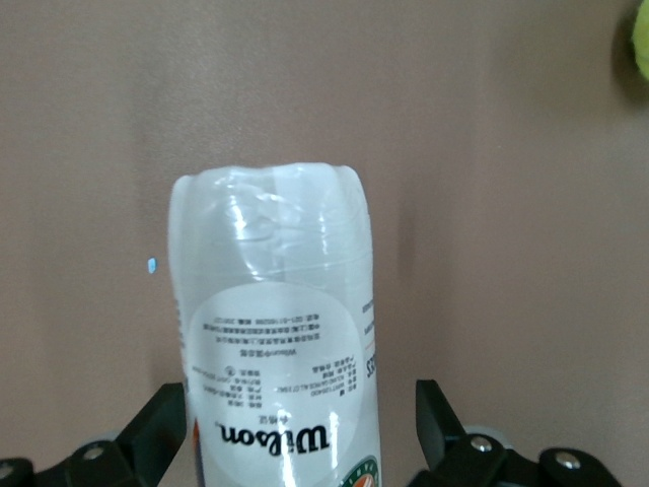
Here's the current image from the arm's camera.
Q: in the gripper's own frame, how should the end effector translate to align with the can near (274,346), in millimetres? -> 6 left, 33 up
